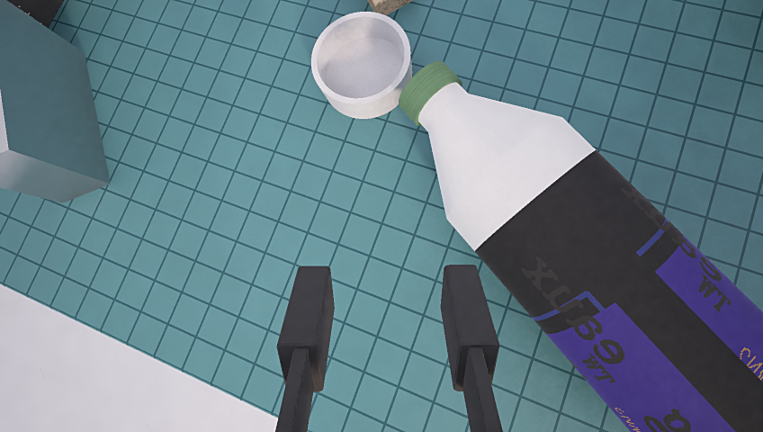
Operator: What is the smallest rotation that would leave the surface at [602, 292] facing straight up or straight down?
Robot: about 23°
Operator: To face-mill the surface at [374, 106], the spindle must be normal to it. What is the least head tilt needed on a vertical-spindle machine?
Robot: about 89°
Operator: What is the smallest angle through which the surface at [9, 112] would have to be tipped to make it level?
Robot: about 90°
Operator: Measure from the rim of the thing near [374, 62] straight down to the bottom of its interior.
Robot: about 0.02 metres
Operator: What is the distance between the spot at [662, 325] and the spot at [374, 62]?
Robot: about 0.20 metres
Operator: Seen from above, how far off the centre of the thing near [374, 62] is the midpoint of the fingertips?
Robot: about 0.13 metres
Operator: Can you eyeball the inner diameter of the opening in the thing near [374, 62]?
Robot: about 0.05 metres
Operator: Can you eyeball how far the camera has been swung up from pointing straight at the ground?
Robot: about 14°
